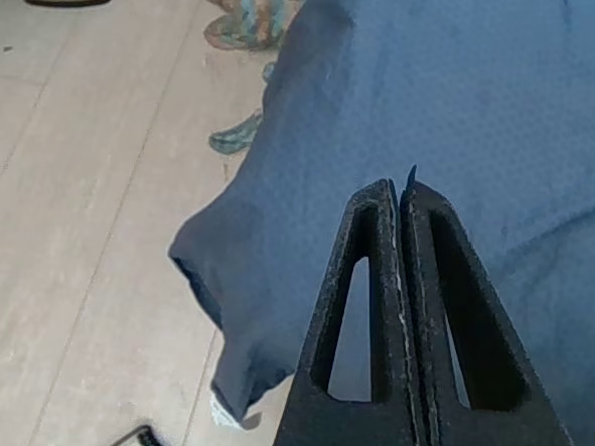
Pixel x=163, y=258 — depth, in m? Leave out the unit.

0.966

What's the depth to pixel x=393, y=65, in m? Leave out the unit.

0.431

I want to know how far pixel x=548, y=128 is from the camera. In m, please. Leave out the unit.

0.419

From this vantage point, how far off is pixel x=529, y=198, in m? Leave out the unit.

0.401

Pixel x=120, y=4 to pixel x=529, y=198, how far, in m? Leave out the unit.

0.954

